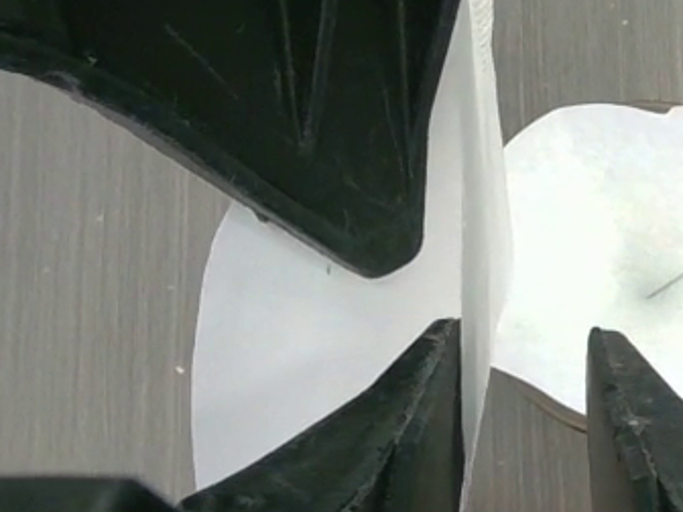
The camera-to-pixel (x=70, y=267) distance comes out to 59.0 centimetres.
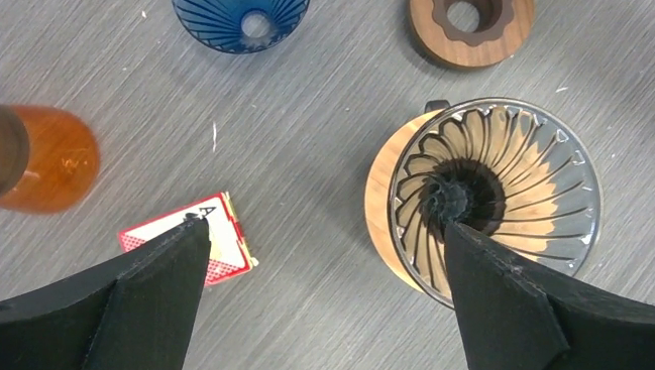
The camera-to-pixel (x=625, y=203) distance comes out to 36.1 centimetres.
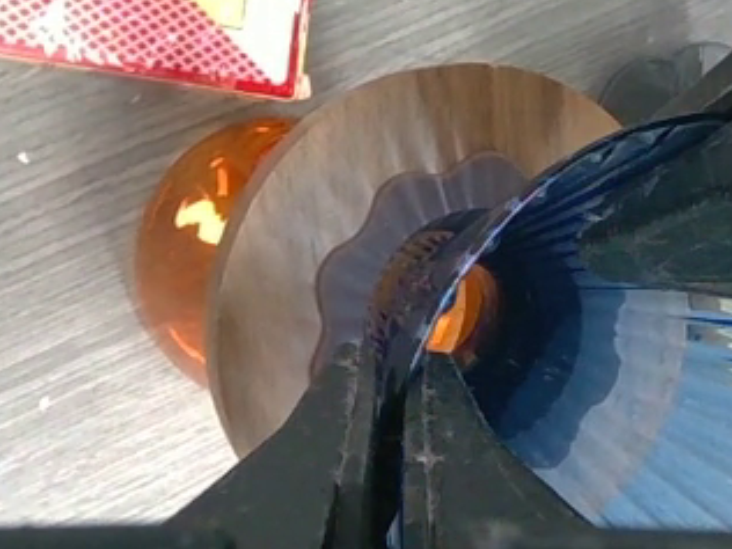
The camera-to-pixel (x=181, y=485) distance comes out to 32.2 centimetres.
